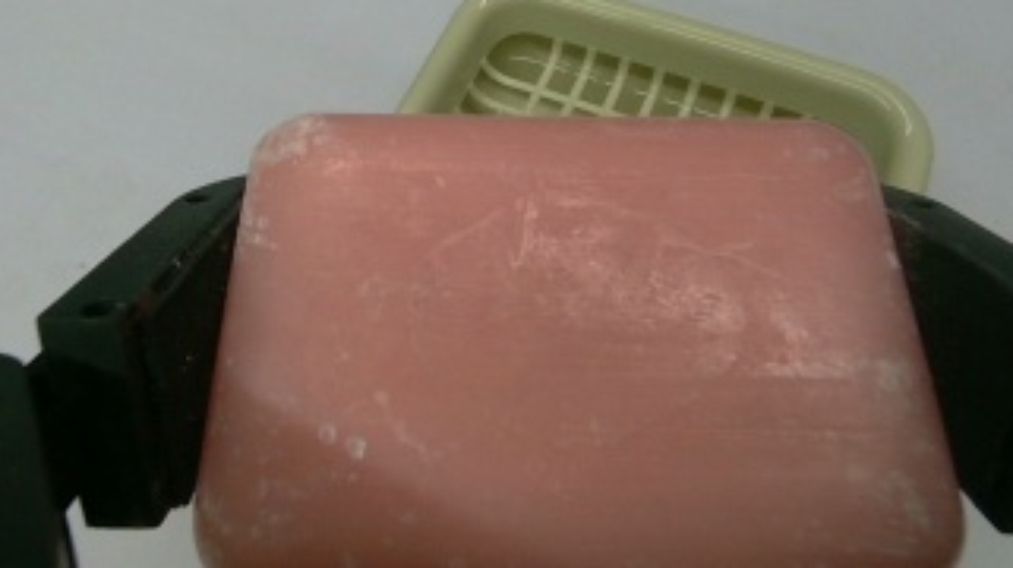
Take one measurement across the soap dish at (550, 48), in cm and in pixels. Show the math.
True size ≈ 11.8 cm
Opposite edges: (440, 41), (923, 116)
Apparent size = √((923 - 440)² + (116 - 41)²) = 489 px
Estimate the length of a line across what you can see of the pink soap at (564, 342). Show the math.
True size ≈ 7.1 cm
Opposite edges: (222, 342), (916, 342)
Apparent size = 916 - 222 = 694 px
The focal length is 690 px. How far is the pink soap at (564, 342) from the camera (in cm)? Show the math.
Depth = focal length · true size / apparent size = 690 · 7.1 / 694 = 7.1 cm
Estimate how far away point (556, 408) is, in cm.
6.6
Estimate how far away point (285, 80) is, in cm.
22.1
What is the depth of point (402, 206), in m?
0.076
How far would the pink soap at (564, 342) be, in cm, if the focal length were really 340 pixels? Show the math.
Depth = focal length · true size / apparent size = 340 · 7.1 / 694 = 3.5 cm
